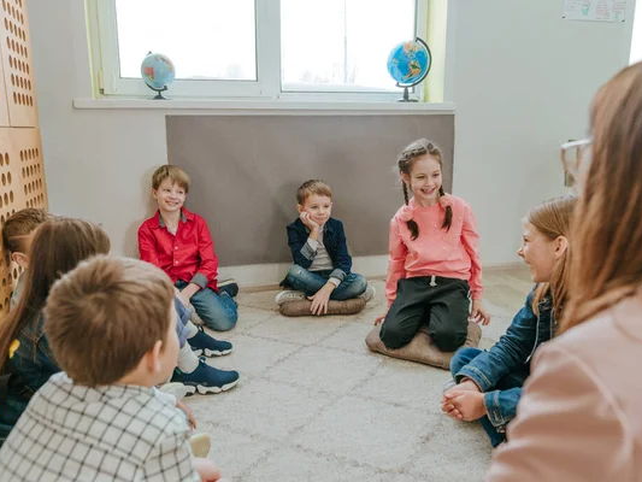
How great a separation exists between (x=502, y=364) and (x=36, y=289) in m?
1.08

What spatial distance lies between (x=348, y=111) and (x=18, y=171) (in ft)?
4.71

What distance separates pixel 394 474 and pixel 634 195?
3.01 ft

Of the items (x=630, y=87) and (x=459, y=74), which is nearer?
(x=630, y=87)

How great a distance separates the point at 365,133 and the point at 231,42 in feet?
2.55

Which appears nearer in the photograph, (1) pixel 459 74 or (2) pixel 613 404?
(2) pixel 613 404

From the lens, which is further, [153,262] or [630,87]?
[153,262]

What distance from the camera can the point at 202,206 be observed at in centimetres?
251

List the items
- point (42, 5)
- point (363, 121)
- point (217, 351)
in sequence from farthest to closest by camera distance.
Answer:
point (363, 121), point (42, 5), point (217, 351)

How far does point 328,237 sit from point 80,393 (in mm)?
1765

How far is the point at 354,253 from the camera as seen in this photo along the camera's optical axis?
2739 millimetres

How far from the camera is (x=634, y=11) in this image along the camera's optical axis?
110 inches

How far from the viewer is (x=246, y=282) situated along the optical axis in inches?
104

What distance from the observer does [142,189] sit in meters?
2.41

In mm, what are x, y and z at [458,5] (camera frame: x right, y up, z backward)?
(659, 1130, -2584)

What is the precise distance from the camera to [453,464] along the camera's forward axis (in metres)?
1.24

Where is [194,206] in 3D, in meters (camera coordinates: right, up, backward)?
(-0.59, 0.16, -2.50)

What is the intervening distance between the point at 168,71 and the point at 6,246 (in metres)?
1.08

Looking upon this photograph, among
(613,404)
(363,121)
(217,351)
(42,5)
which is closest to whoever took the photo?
(613,404)

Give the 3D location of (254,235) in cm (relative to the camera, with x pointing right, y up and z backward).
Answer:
(-32, 3, -260)

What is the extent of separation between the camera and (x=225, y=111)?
8.00ft

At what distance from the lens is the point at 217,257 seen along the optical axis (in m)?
2.58

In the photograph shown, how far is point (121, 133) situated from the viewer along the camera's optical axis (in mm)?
2343
